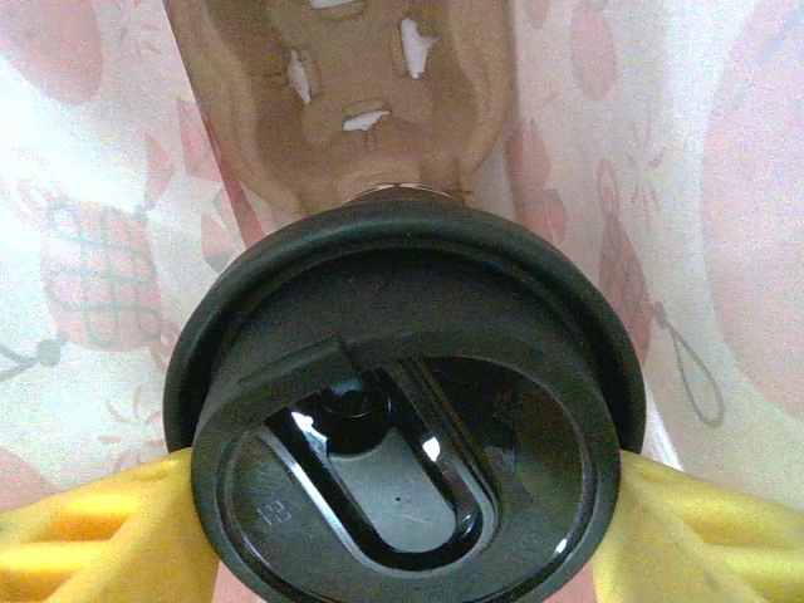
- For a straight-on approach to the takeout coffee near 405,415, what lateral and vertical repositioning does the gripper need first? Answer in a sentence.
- The horizontal and vertical correction to target the takeout coffee near 405,415 is 0.0 inches left and 0.9 inches up.
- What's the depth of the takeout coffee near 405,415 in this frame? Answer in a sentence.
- The range from the camera to the takeout coffee near 405,415 is 2.9 inches.
